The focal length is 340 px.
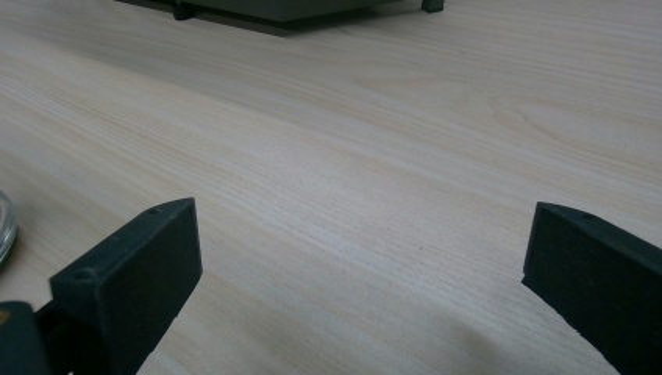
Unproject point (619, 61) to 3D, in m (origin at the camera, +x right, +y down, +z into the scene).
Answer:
(0.183, -0.079, 0.214)

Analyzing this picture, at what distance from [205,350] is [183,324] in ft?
0.043

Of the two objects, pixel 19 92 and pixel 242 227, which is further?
pixel 19 92

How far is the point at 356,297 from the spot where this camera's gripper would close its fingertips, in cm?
3.4

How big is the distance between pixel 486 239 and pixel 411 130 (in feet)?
0.231

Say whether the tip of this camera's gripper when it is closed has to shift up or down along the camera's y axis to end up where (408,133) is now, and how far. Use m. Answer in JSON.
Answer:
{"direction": "up", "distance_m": 0.035}

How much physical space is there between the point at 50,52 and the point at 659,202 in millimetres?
390

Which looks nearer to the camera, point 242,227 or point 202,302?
point 202,302

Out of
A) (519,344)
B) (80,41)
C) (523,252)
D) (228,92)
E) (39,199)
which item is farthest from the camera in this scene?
(80,41)

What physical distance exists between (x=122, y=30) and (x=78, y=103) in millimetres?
104

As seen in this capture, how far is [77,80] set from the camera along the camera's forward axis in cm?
22.9

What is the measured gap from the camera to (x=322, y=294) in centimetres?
12.3

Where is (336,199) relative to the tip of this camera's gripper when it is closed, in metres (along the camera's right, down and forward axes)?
(-0.006, -0.001, 0.039)

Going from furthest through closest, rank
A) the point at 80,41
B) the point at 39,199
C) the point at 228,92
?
the point at 80,41, the point at 228,92, the point at 39,199

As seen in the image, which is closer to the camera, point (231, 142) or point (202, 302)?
point (202, 302)

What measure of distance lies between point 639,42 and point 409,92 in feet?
0.547

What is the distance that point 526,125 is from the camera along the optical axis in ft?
0.582

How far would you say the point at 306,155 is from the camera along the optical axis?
0.170m

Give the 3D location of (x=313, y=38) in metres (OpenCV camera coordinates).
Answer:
(-0.013, -0.111, 0.252)

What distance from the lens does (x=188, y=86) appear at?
8.55 inches

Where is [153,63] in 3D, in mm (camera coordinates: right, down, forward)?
(-125, -88, 240)

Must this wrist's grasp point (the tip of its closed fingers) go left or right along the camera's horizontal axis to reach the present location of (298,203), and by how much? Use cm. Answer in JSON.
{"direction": "left", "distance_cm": 2.3}

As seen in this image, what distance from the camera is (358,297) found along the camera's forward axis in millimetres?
121

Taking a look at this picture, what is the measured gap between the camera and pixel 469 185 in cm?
15.3

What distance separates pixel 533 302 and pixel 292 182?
0.106 meters

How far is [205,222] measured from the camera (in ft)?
0.479

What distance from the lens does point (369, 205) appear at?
0.486 ft
